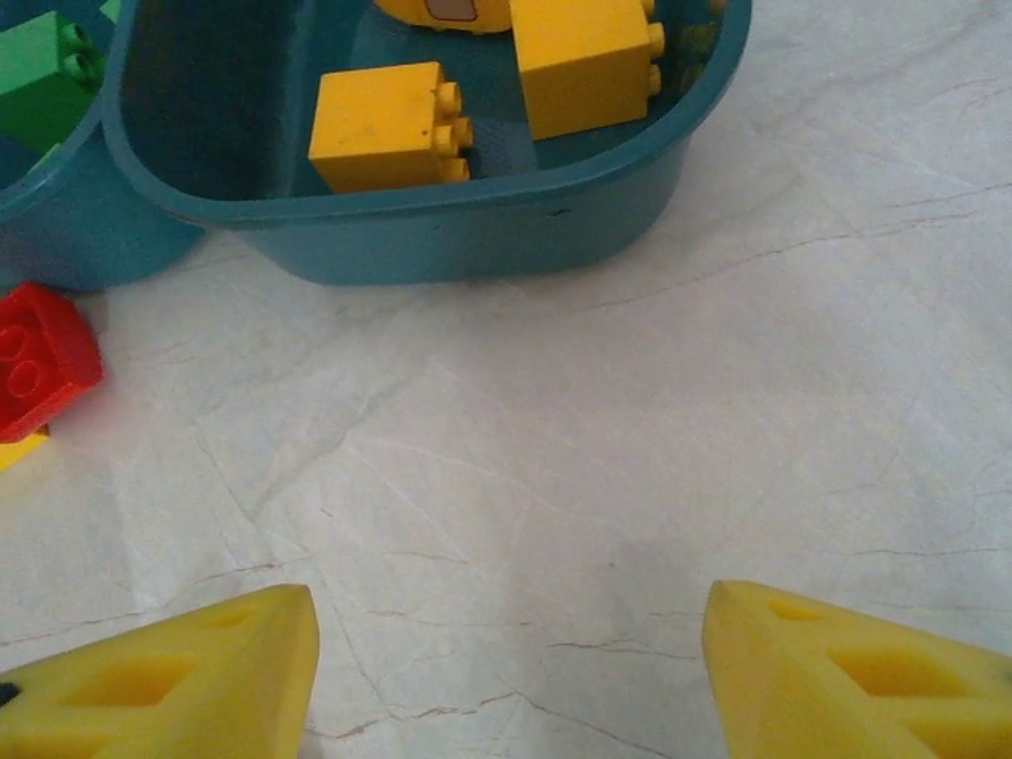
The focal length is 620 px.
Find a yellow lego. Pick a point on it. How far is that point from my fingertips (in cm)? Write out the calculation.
Where the fingertips would meet: pixel (508, 616), depth ~ 9.3 cm
Yellow lego: pixel (391, 130), depth ~ 18.3 cm
Forward = object depth - fingertip depth = 18.3 - 9.3 = 9.0 cm
Right of the fingertips ~ -3.3 cm
Down from the fingertips ~ -10.9 cm
Distance = sqrt(forward**2 + right**2 + down**2) = sqrt(9.0**2 + (-3.3)**2 + (-10.9)**2) = 14.5 cm
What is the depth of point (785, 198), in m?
0.189
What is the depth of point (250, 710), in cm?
7.1
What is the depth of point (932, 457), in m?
0.160
